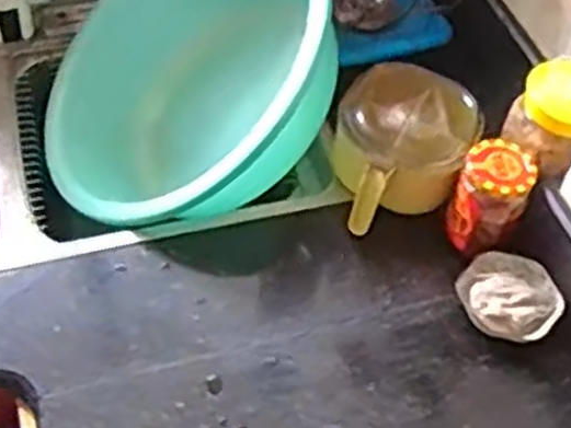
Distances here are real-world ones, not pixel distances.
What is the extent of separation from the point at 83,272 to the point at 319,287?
0.229 meters

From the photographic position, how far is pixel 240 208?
2.965ft

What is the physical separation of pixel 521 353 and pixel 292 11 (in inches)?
18.33

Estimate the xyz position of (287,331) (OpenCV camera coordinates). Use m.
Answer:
(0.002, 0.110, 0.814)

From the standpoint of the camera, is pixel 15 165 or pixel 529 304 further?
pixel 15 165

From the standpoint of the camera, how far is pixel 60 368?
0.774 meters

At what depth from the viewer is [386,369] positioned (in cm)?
79.5

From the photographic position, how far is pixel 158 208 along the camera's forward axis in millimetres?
841

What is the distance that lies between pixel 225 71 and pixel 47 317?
0.399m

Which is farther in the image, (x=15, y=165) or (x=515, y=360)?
(x=15, y=165)

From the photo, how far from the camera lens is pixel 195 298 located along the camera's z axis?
0.831 metres

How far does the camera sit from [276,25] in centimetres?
101.2

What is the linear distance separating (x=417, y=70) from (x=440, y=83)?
0.029m

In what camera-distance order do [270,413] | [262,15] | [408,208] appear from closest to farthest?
1. [270,413]
2. [408,208]
3. [262,15]

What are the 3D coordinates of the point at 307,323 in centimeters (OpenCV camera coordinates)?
(2.1, 10.3, 81.9)

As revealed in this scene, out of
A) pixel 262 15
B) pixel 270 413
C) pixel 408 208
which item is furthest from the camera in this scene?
pixel 262 15

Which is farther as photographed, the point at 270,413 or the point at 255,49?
the point at 255,49

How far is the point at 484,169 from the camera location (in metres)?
0.801

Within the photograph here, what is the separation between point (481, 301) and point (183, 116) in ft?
1.536

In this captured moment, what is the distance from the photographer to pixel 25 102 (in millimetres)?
1050

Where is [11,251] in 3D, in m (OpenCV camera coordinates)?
(-0.271, 0.037, 0.850)

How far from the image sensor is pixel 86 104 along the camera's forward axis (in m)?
1.091

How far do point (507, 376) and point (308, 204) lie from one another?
26.0cm
